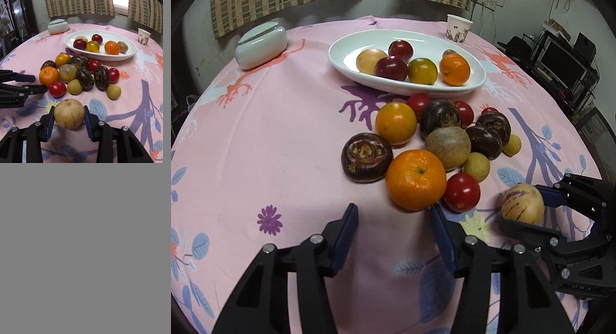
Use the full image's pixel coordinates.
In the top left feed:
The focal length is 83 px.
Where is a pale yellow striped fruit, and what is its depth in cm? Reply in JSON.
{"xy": [69, 113], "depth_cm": 9.2}
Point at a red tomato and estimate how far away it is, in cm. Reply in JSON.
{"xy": [57, 88], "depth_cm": 14.6}
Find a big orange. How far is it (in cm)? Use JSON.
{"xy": [48, 76], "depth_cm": 15.9}
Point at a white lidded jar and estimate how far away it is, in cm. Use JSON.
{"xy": [58, 26], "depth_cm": 39.3}
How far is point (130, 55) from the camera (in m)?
0.158
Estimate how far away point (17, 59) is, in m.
0.302
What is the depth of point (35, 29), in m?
1.137
